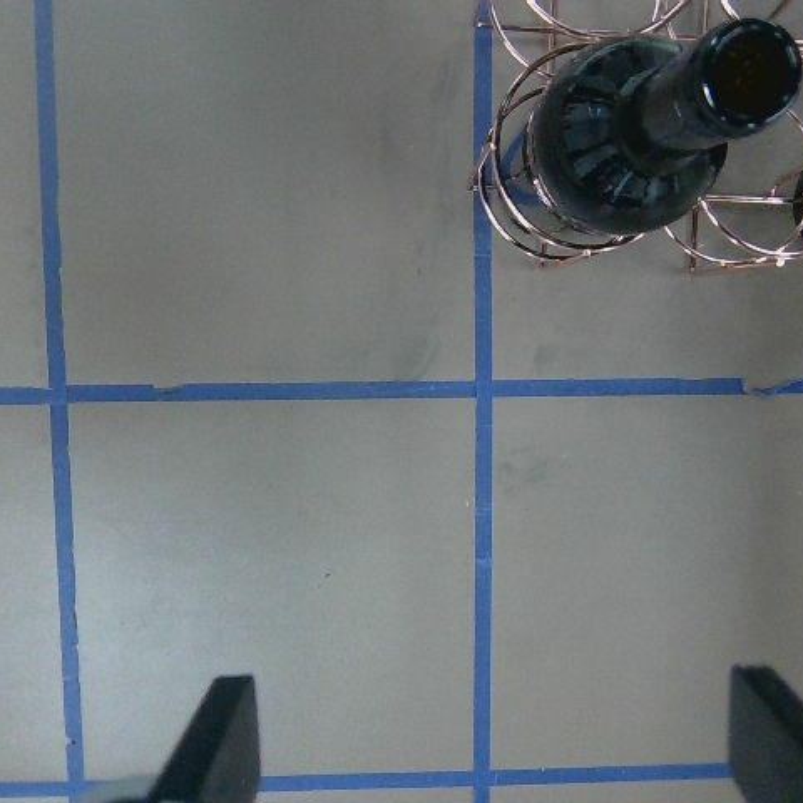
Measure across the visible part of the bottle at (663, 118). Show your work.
Actual size: about 6.3 cm
Opposite edges: (590, 46), (718, 171)
Size in the image = sqrt((718 - 590)^2 + (171 - 46)^2) = 179 px
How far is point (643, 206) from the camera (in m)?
0.276
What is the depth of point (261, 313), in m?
0.441
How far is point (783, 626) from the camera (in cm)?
47.1
